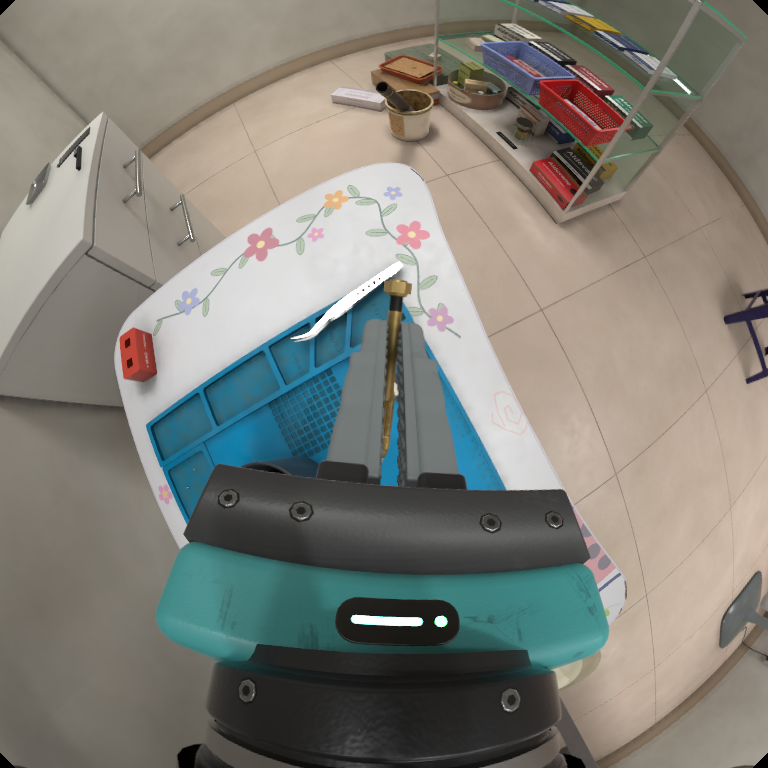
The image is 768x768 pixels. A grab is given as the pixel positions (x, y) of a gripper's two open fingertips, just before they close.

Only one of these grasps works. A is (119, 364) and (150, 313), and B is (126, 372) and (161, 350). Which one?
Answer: B

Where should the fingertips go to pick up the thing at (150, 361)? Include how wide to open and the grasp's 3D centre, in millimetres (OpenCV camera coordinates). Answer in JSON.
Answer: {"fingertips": [[131, 394], [159, 322]], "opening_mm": 89, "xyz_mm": [-269, -29, 289]}

